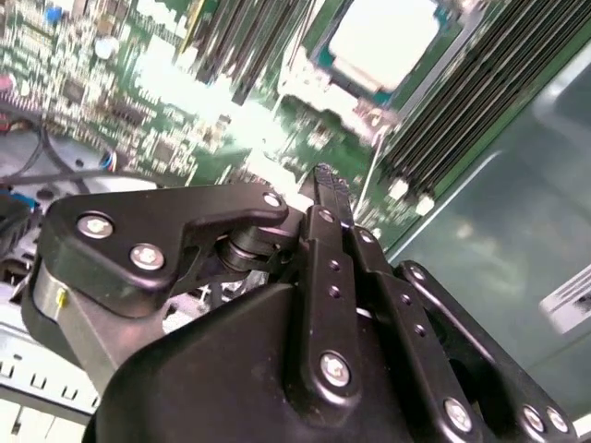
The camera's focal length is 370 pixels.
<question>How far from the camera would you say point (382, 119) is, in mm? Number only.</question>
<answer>205</answer>
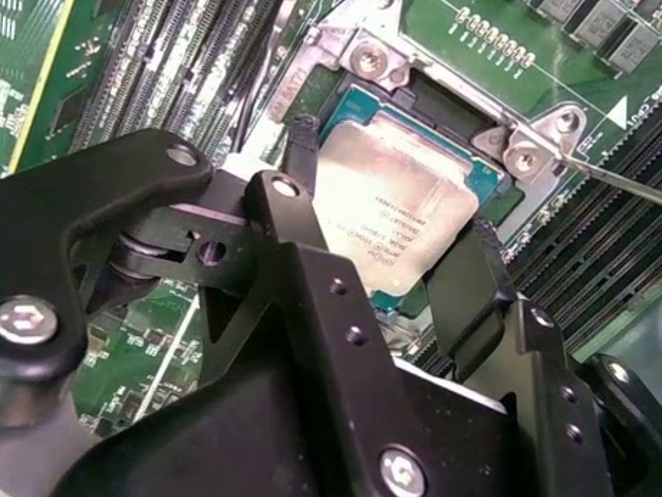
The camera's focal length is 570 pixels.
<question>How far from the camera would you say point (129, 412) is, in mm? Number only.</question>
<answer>209</answer>
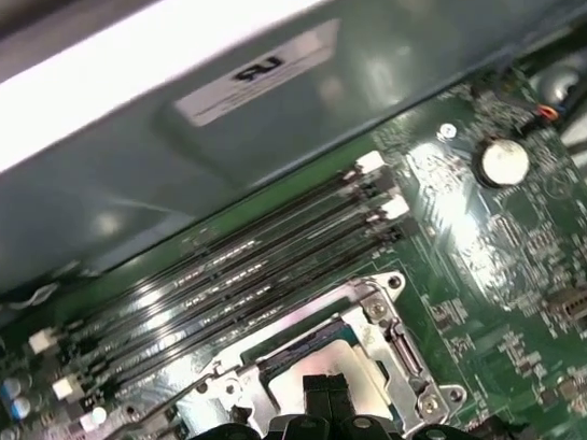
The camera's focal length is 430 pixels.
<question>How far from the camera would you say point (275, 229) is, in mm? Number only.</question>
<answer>183</answer>
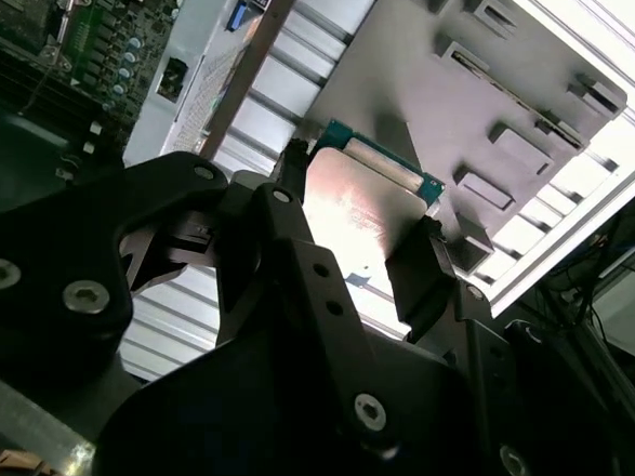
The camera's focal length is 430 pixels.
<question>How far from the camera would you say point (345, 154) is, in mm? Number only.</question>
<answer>136</answer>
